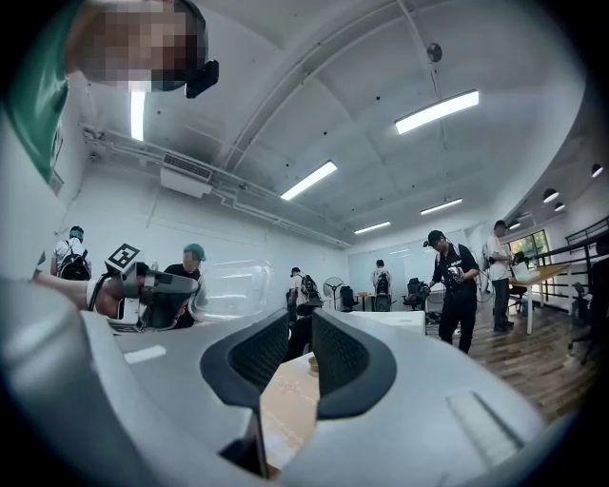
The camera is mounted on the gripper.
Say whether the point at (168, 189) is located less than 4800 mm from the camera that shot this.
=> Yes.
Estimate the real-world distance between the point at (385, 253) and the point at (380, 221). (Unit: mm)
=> About 1261 mm.
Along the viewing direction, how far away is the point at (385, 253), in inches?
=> About 183.0 in.
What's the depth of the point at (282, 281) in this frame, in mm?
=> About 3667 mm.
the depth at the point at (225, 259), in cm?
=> About 292.1 cm.
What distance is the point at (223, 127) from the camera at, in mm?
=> About 1844 mm.
